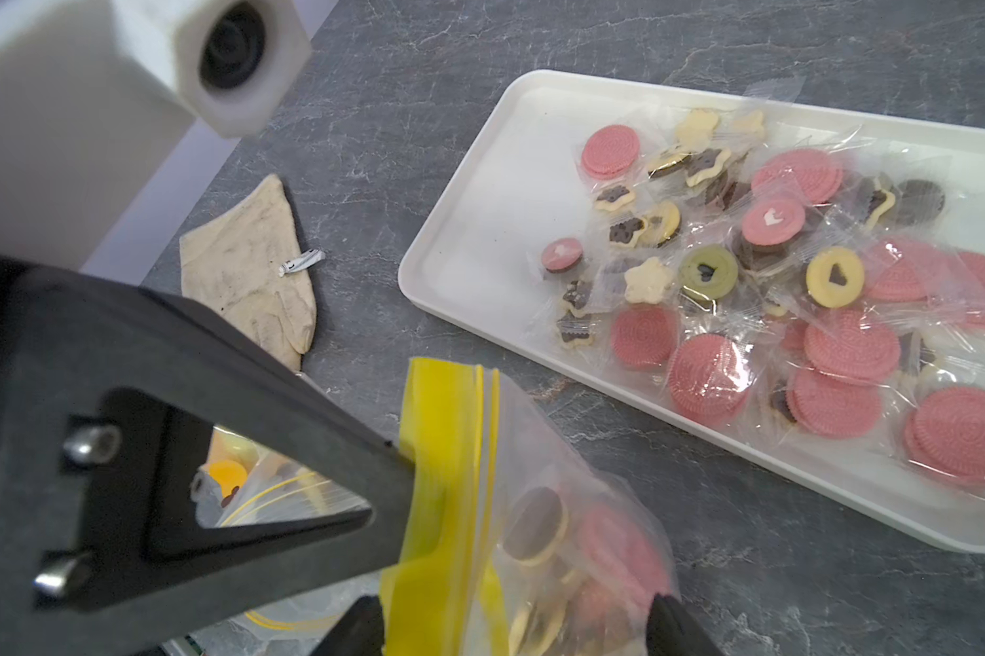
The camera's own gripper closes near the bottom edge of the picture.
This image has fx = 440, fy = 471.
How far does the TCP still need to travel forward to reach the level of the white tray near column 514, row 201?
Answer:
approximately 33 cm
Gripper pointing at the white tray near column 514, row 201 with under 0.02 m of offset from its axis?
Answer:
no
